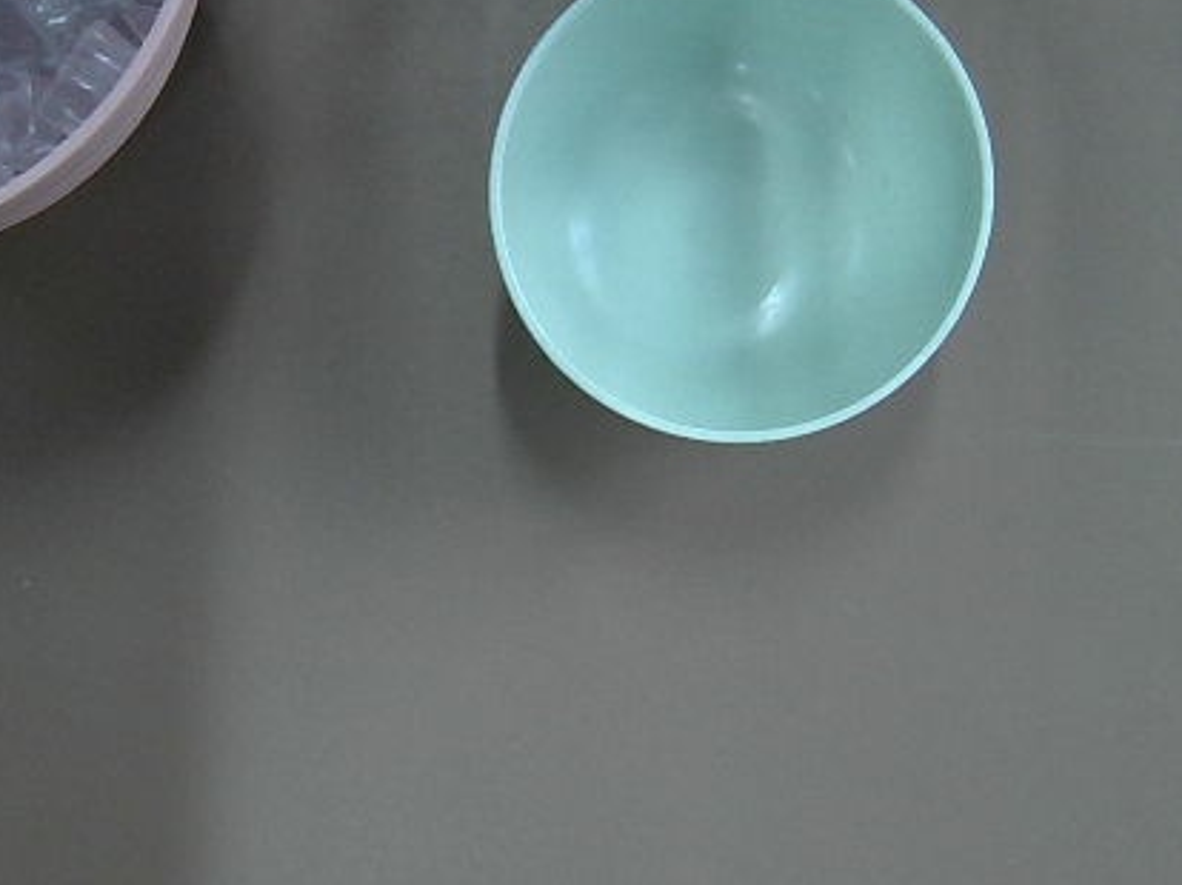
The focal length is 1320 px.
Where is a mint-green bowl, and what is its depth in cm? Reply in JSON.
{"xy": [743, 186], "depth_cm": 40.3}
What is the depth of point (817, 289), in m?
0.40
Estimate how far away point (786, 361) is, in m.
0.39
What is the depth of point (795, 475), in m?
0.41
